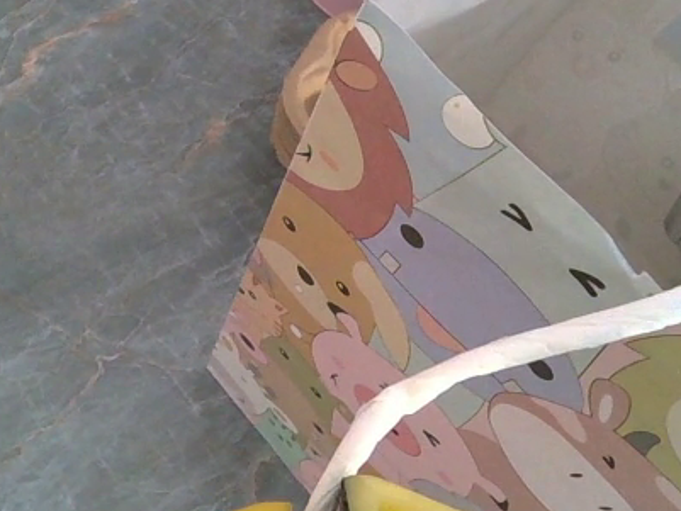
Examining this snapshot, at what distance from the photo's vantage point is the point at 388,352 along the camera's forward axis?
18.1cm

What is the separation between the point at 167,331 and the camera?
34.5 cm

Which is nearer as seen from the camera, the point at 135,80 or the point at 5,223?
the point at 5,223

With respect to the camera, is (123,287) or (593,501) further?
(123,287)

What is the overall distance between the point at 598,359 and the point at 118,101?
33.9 cm

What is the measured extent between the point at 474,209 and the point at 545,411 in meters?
0.050

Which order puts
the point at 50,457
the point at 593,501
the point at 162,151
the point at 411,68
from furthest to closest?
the point at 162,151, the point at 50,457, the point at 593,501, the point at 411,68

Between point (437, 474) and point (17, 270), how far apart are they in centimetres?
24.2

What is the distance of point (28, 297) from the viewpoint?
1.084 ft

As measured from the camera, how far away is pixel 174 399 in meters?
0.333

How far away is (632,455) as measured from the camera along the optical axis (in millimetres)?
133

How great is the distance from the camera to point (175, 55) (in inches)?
16.21

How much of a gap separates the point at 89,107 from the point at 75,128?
0.016 metres

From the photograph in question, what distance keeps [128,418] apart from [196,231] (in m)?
0.108

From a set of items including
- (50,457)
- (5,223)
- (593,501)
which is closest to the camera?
(593,501)

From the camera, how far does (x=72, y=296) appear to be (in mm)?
338

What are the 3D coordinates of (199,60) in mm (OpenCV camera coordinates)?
(-88, -122, 415)

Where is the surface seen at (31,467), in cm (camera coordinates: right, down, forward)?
(-14.4, 9.9, 30.2)

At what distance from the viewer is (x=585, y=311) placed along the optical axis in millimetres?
117

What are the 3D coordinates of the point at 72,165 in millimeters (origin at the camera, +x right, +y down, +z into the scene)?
(-149, -50, 364)

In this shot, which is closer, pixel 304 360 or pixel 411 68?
pixel 411 68

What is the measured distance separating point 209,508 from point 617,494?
224 mm

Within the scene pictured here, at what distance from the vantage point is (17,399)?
31.1cm
